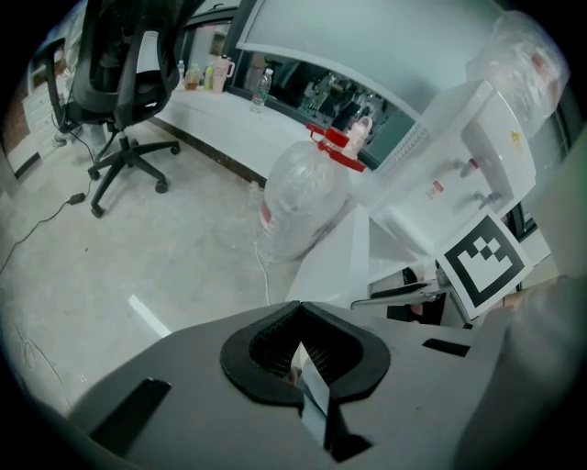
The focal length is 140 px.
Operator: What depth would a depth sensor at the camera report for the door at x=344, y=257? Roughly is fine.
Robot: 25 centimetres
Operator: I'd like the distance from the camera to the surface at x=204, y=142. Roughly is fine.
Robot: 73 centimetres
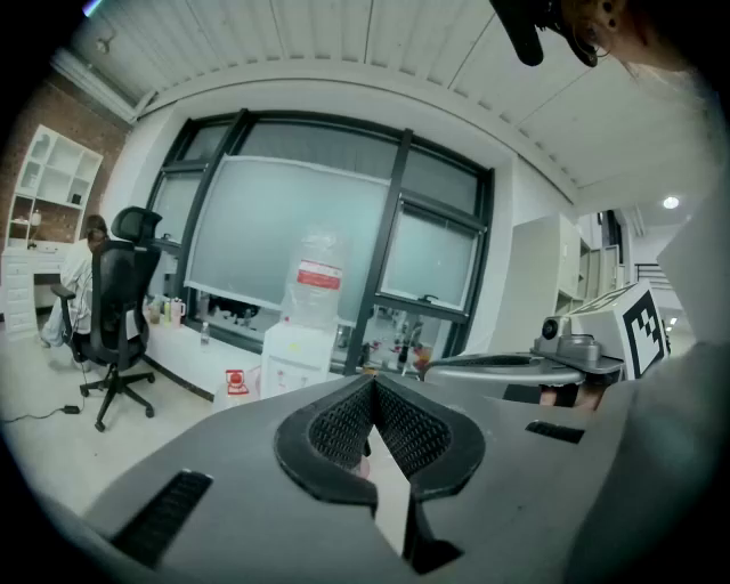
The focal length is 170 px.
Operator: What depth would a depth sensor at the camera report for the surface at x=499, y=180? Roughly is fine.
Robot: 117 centimetres
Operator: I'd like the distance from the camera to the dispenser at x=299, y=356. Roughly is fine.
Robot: 66 centimetres
